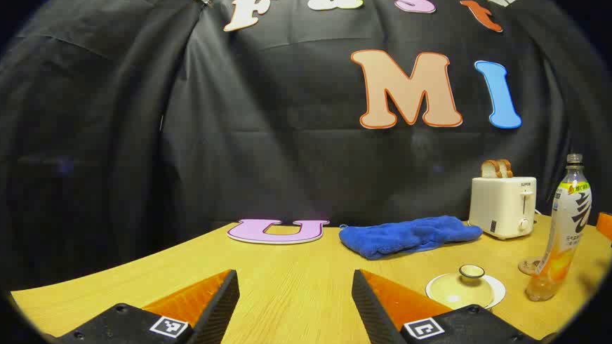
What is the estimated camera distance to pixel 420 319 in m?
0.073

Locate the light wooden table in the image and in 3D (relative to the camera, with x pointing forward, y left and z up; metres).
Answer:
(284, 284), at (0.309, 0.032, -0.199)

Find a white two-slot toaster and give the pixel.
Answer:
(503, 206)

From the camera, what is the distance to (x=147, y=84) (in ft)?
2.025

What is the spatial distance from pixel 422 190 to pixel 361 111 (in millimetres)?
363

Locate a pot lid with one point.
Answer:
(467, 288)

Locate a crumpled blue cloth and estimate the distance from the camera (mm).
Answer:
(407,235), 428 mm

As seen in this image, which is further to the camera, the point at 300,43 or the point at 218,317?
the point at 300,43

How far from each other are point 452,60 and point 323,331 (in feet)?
3.097

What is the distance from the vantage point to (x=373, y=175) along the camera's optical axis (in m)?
0.720

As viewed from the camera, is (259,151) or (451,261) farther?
(259,151)

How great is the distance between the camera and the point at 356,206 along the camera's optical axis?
74.7 centimetres

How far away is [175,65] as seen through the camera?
0.717 m

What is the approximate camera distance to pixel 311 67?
2.359 feet

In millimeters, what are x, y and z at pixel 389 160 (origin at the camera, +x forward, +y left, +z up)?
(699, -274, 43)

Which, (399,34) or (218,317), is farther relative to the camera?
(399,34)

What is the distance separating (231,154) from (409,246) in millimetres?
663

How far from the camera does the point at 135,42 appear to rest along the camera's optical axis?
505 mm

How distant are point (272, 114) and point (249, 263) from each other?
1.909 ft

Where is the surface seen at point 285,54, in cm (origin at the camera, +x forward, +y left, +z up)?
(74.3, 7.5, 50.5)

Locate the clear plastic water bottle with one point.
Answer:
(559, 235)

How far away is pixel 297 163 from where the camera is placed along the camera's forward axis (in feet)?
2.538
